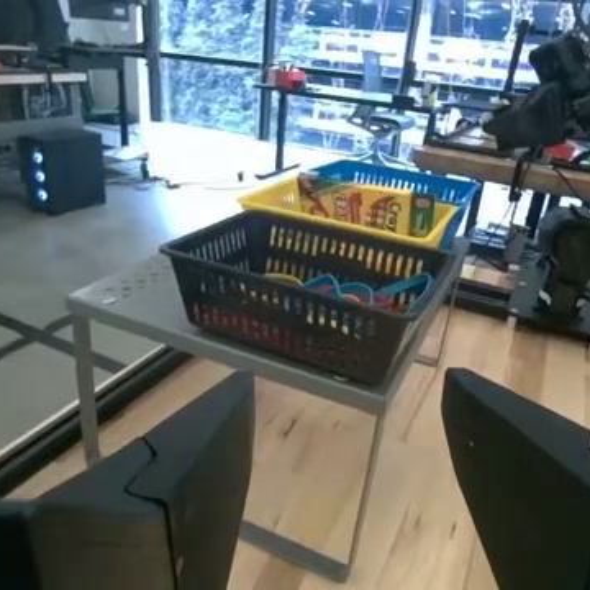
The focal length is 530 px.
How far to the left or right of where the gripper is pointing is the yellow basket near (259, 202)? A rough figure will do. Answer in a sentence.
My estimate is 5 centimeters to the left.
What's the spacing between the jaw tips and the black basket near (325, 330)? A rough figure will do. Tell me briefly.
Estimated at 17 centimeters.
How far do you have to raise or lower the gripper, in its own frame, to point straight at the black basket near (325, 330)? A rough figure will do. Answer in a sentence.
It's 6 centimeters down.
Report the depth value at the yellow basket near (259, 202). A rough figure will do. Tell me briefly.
About 43 centimeters.
